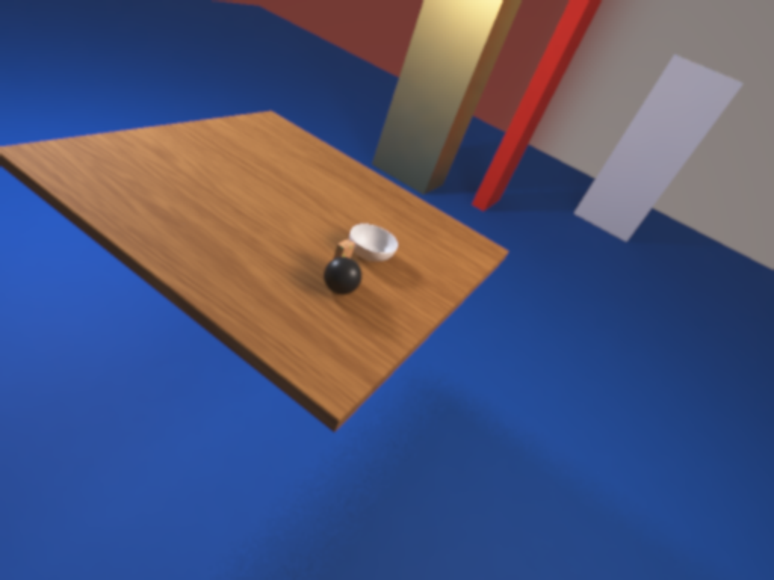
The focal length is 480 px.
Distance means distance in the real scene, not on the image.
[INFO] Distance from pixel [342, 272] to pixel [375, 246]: 21.1cm
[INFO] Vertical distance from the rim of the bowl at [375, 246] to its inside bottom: 3.6cm
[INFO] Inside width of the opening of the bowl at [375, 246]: 9.4cm
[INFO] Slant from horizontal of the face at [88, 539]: 0°
